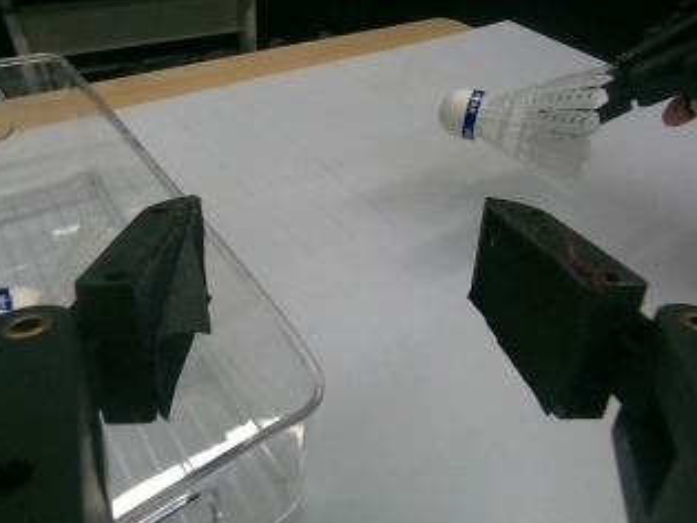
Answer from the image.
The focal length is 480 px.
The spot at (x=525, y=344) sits 95 millimeters from the camera.
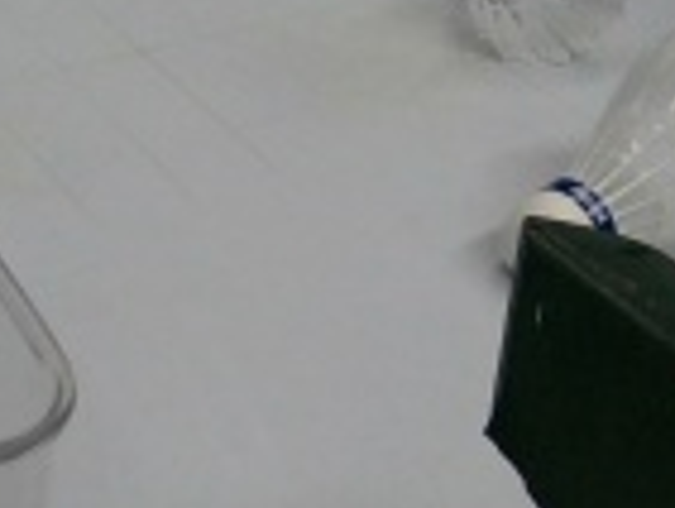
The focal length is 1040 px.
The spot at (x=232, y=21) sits 371 millimeters from the camera.
